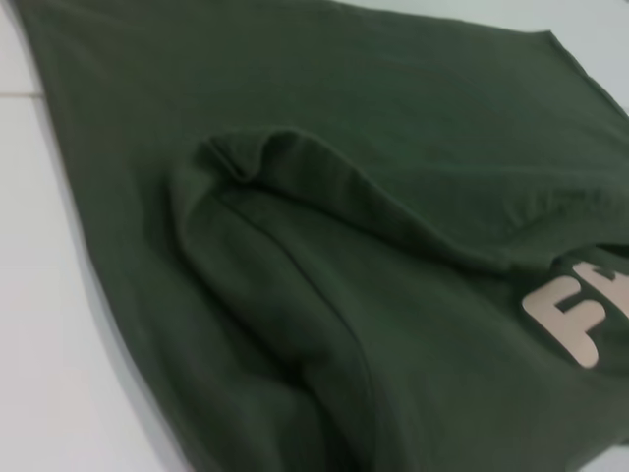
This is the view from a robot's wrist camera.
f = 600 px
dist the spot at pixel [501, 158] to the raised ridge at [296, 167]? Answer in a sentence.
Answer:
Measured in 3D, the distance from the spot at pixel [501, 158] to the raised ridge at [296, 167] is 200mm.
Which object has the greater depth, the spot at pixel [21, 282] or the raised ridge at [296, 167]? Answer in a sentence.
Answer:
Of the spot at pixel [21, 282] and the raised ridge at [296, 167], the more remote from the camera is the raised ridge at [296, 167].
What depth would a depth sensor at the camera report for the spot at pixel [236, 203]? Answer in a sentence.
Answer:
The estimated depth of the spot at pixel [236, 203] from the camera is 267mm.
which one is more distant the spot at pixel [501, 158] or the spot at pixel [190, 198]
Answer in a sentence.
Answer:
Ranking the spot at pixel [501, 158] and the spot at pixel [190, 198] by depth, the farther comes out as the spot at pixel [501, 158].
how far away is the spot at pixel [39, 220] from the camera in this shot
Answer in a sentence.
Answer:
The range from the camera to the spot at pixel [39, 220] is 240mm.
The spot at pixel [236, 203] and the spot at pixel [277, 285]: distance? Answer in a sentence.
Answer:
The 3D distance between the spot at pixel [236, 203] and the spot at pixel [277, 285] comes to 50mm.
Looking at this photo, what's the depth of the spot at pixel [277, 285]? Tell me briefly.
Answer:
The spot at pixel [277, 285] sits 237mm from the camera.
